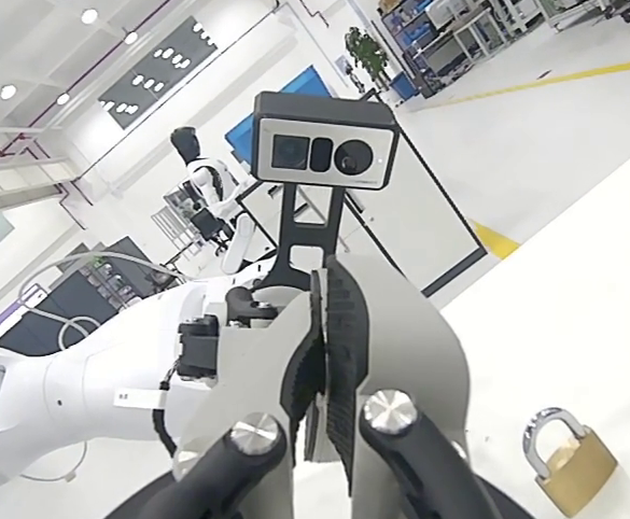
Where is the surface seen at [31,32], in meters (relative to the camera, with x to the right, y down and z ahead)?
(-2.881, -2.328, 5.198)

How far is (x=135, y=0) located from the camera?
6.237 metres

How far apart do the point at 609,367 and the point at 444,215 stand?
6.289ft

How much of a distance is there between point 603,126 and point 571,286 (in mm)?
2780

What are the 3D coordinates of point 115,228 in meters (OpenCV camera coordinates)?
(-2.450, -0.375, 6.345)

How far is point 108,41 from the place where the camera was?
6.260m

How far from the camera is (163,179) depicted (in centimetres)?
641.8

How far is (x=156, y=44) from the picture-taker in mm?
6386

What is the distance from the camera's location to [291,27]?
6.592m

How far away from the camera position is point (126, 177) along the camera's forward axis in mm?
6347

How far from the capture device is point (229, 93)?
6507 mm

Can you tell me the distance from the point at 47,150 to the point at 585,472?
7086 mm

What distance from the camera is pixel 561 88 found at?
383.6 cm

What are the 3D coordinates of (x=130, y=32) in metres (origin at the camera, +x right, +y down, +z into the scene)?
(-2.219, -2.766, 6.303)

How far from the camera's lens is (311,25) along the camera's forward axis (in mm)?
6571
